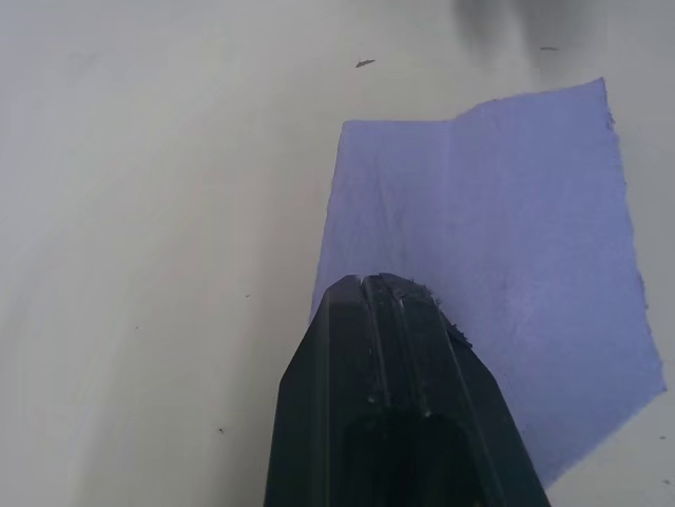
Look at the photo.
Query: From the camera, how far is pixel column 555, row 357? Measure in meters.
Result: 0.081 m
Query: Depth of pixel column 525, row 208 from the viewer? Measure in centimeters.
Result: 9.7 cm
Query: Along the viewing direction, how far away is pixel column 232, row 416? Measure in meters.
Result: 0.094 m
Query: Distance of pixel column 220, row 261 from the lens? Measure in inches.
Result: 4.6 in
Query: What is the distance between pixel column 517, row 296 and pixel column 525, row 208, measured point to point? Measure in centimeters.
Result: 2.2 cm
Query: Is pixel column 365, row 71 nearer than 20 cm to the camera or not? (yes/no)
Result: yes
